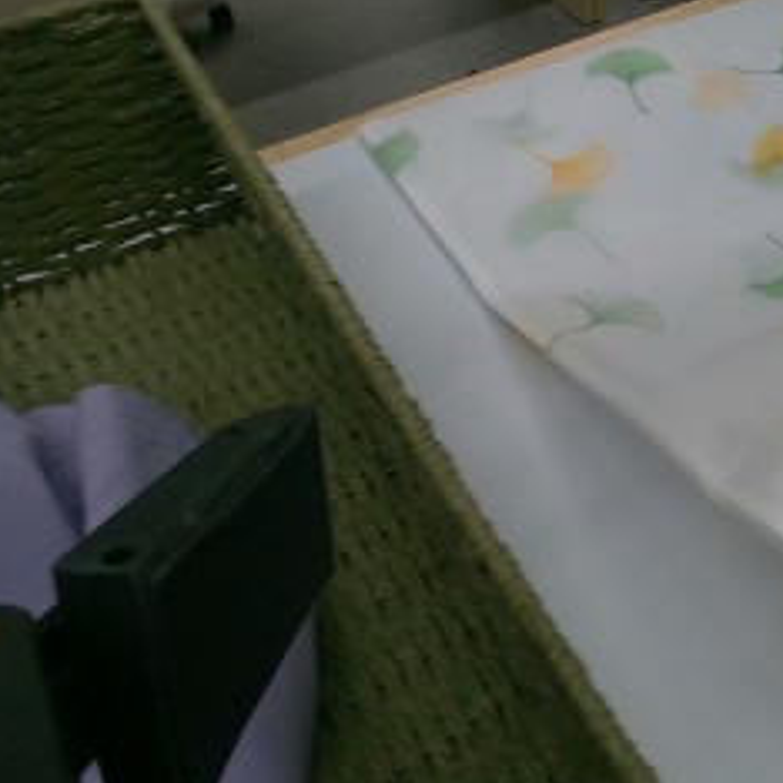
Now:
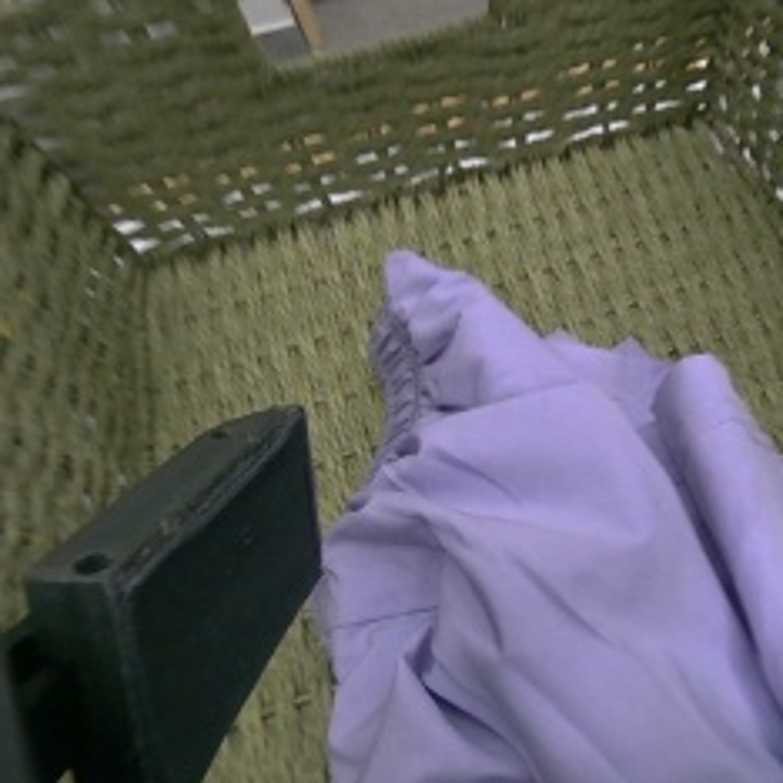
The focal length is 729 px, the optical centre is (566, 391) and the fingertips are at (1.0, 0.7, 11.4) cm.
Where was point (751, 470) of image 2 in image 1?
[118, 461]
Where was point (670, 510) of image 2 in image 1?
[28, 502]
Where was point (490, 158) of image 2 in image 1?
[47, 271]
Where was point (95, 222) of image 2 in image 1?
out of view
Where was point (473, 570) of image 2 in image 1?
out of view
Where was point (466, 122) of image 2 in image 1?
[3, 242]
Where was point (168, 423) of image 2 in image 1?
out of view
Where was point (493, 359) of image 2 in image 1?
out of view
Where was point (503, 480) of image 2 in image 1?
out of view
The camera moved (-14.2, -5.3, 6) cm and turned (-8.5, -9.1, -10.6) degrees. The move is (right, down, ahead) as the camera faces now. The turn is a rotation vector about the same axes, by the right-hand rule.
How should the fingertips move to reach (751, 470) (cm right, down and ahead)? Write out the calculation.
Match in image 1: (118, 461)
Lens distortion: small
With the camera's turn undone = (118, 461) rotated by (8.5, 9.1, 10.6) degrees = (267, 285)
Parallax in x = 267 - 751 = -484 px
Pixels from centre = 267 - 566 = -299 px
Depth = (focal length * move right - pixels from centre * move ahead) / parallax = (729 * (-14.2) - (-299) * 6) / (-484) = (-10351.8 - (-1794)) / (-484) = -8557.8 / (-484) = 17.7 cm
Right of the camera = (x - centre x) * depth / focal length = (751 - 566) * 17.7 / 729 = 4.5 cm
Down from the camera = (y - centre y) * depth / focal length = (470 - 391) * 17.7 / 729 = 1.9 cm
Offset = (right, down, depth) - fingertips = (4.5, 1.9, 17.7) - (1.0, 0.7, 11.4) = (3.5, 1.2, 6.3) cm
Between the fingers? no
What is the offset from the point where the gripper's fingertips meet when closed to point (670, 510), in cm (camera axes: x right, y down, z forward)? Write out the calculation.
Match in image 1: (28, 502)
Lens distortion: small
With the camera's turn undone = (28, 502) rotated by (8.5, 9.1, 10.6) degrees = (189, 307)
Parallax in x = 189 - 670 = -481 px
Pixels from centre = 189 - 566 = -377 px
Depth = (focal length * move right - pixels from centre * move ahead) / parallax = (729 * (-14.2) - (-377) * 6) / (-481) = (-10351.8 - (-2262)) / (-481) = -8089.8 / (-481) = 16.8 cm
Right of the camera = (x - centre x) * depth / focal length = (670 - 566) * 16.8 / 729 = 2.4 cm
Down from the camera = (y - centre y) * depth / focal length = (510 - 391) * 16.8 / 729 = 2.7 cm
Offset = (right, down, depth) - fingertips = (2.4, 2.7, 16.8) - (1.0, 0.7, 11.4) = (1.4, 2.0, 5.4) cm
Between the fingers? no
